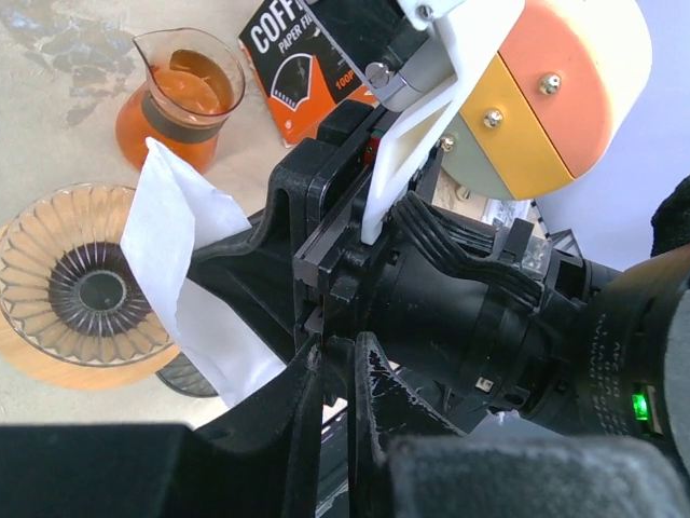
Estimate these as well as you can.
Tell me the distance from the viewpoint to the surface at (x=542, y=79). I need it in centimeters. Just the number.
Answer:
46.3
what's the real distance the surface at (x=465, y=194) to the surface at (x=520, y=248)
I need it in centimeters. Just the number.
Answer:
54.6
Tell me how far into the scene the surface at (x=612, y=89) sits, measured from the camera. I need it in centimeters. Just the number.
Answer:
44.3
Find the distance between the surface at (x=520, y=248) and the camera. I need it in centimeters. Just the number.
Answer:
12.9
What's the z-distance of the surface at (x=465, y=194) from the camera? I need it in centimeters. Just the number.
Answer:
65.3
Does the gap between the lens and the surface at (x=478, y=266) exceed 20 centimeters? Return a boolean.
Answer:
false
